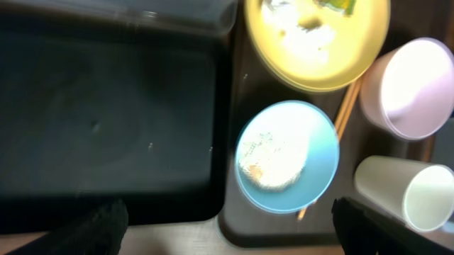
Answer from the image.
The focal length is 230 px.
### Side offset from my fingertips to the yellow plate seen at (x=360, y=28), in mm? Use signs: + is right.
168

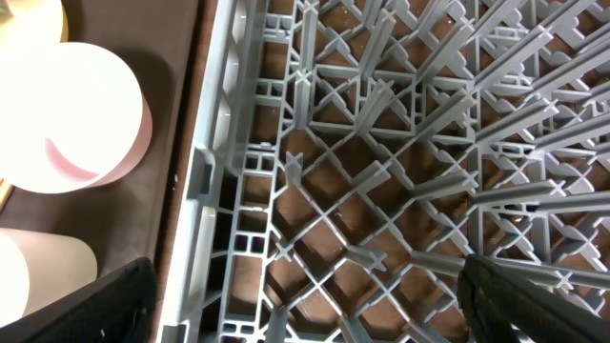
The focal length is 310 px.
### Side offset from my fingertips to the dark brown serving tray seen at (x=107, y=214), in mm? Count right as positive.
-167

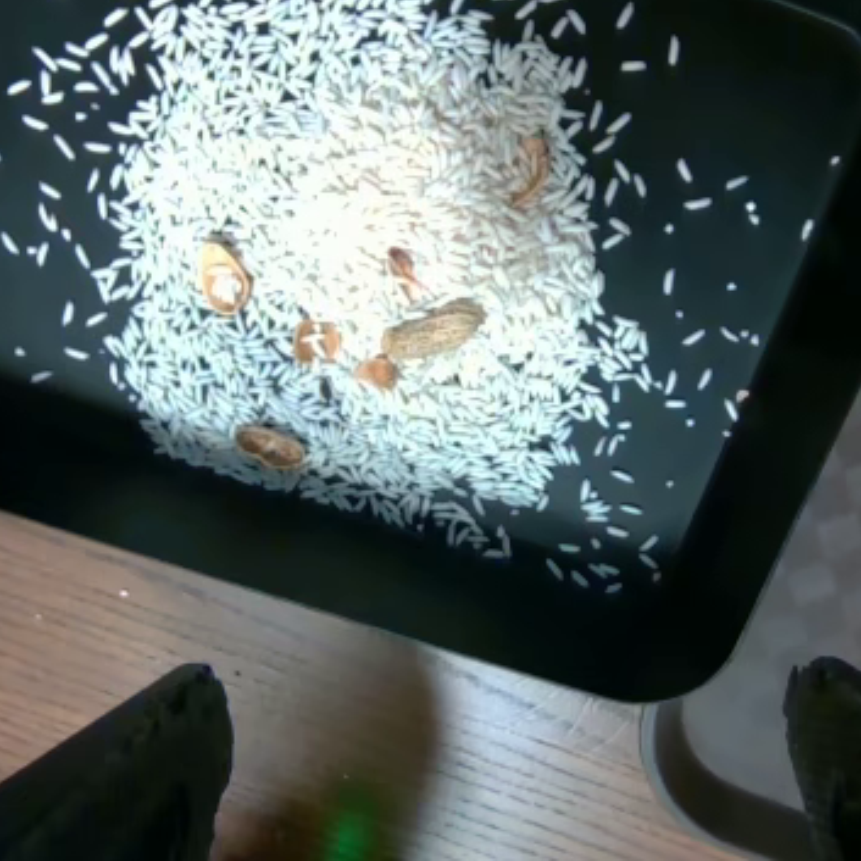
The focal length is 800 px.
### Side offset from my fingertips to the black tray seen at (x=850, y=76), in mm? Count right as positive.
88

